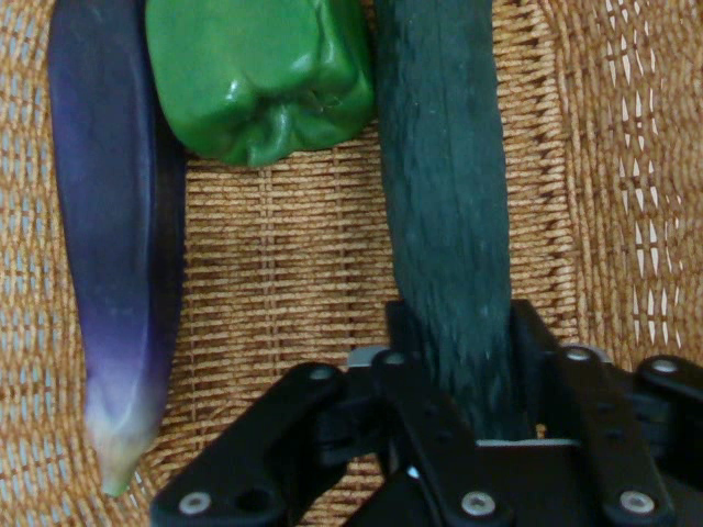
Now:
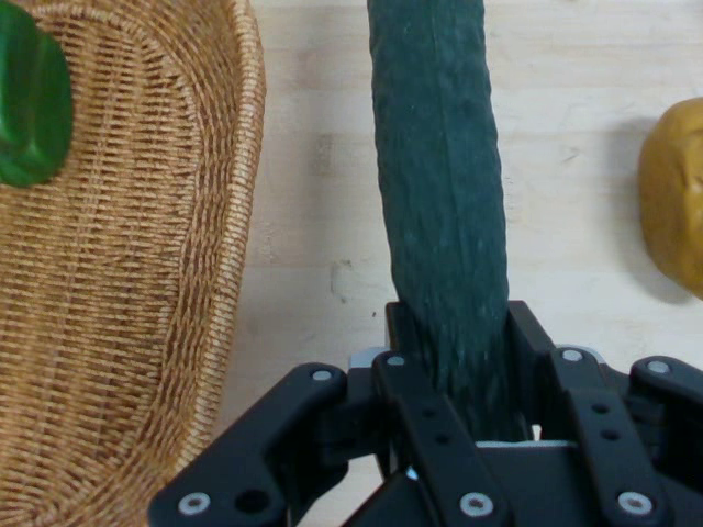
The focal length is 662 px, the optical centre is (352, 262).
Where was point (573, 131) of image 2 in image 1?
out of view
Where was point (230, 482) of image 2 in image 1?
on the gripper
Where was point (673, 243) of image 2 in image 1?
out of view
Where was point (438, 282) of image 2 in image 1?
moved
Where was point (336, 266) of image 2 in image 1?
out of view
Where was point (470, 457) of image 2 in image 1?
on the gripper
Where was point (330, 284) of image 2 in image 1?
out of view
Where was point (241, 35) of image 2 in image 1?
out of view
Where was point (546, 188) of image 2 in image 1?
out of view
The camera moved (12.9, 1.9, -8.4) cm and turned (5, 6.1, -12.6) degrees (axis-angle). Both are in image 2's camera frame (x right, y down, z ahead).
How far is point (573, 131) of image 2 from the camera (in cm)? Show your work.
Same point in image 1: out of view, so can't triangulate
Estimated depth: about 33.6 cm
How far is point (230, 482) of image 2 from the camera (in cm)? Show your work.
Same point in image 1: it moves with the camera, so can't triangulate
Estimated depth: about 10.8 cm
